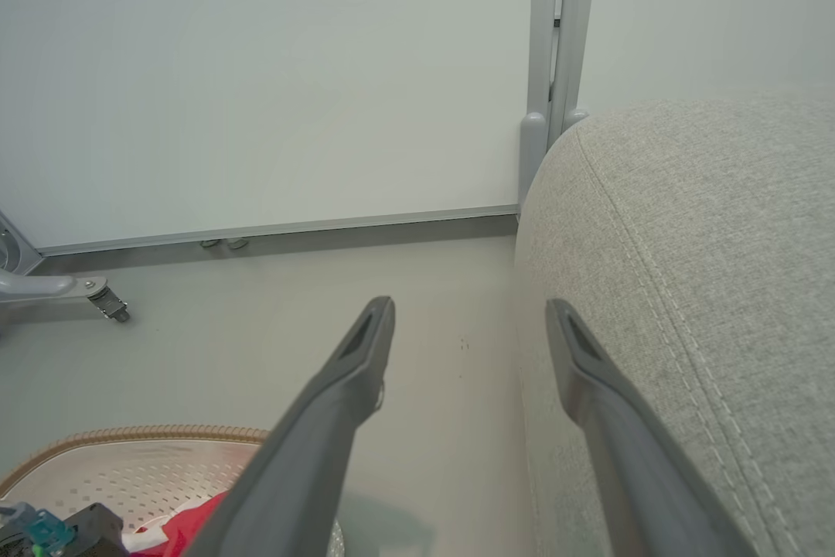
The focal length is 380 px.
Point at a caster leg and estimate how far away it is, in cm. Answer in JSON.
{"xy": [103, 300], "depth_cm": 60.2}
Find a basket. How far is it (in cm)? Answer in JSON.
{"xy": [141, 470], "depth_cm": 34.3}
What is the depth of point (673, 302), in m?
0.16
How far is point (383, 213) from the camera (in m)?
0.68
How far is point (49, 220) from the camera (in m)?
0.65
